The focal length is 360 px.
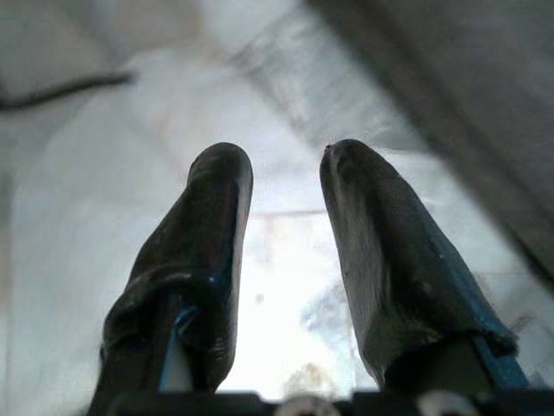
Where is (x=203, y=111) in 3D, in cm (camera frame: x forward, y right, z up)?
(83.3, -17.3, 22.7)

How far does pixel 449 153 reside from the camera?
1010mm

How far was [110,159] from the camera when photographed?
2.639 ft

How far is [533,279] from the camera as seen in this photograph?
101.6cm

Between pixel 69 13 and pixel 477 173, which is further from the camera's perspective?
pixel 477 173

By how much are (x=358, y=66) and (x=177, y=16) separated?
0.488 m

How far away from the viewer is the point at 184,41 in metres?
0.849

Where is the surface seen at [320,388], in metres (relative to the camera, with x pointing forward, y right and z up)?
(0.812, 0.098, -0.409)

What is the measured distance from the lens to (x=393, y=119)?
3.203 ft

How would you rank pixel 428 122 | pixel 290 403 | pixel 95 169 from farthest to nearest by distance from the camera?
1. pixel 428 122
2. pixel 95 169
3. pixel 290 403

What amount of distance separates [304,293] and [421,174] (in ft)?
1.515

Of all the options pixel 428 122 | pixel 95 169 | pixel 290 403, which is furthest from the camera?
pixel 428 122

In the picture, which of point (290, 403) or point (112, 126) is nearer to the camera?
point (290, 403)

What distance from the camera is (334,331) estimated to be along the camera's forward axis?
0.838 meters

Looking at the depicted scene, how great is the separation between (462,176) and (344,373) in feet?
2.074

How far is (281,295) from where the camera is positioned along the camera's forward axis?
0.809m

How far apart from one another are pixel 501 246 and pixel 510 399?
3.622 ft

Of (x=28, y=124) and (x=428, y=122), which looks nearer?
(x=28, y=124)

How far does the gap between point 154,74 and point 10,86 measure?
0.333 meters

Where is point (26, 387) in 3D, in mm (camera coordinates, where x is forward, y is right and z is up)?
(629, -439, -314)

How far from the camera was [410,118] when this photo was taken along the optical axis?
996mm

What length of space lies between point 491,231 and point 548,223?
139 millimetres

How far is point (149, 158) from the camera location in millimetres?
807
